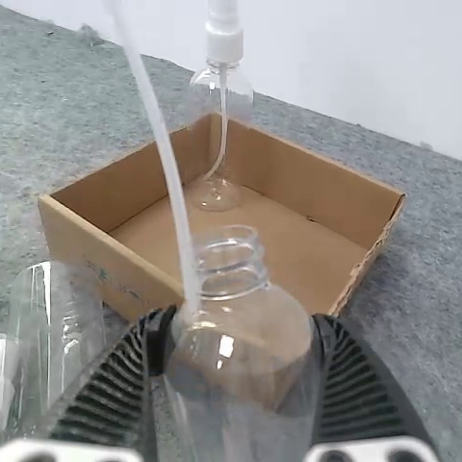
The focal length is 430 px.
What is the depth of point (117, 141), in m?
0.372
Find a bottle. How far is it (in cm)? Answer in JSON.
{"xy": [243, 374], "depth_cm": 9.6}
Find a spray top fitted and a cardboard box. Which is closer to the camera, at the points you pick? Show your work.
Spray top fitted: pixel (223, 29), depth ≈ 24.1 cm
Cardboard box: pixel (323, 218), depth ≈ 31.9 cm
Compare the depths: 24.1 < 31.9
Answer: spray top fitted
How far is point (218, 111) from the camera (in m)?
0.284
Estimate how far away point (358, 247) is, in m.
0.310
